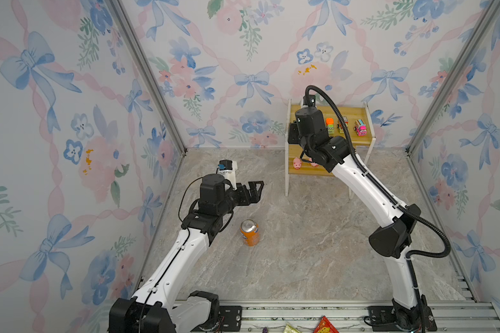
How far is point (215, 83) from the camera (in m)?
0.994
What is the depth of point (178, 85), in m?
0.990
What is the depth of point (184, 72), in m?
0.949
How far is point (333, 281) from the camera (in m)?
0.833
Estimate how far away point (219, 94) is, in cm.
103.5
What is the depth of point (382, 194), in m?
0.536
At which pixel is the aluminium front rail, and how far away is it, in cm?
(478, 320), 77.5 cm
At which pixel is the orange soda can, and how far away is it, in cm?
(249, 229), 83.2 cm
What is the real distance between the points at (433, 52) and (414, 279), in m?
0.810
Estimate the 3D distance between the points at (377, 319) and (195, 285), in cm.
60.6
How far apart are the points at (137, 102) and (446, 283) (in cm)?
129.5
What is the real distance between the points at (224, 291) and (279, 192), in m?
0.449
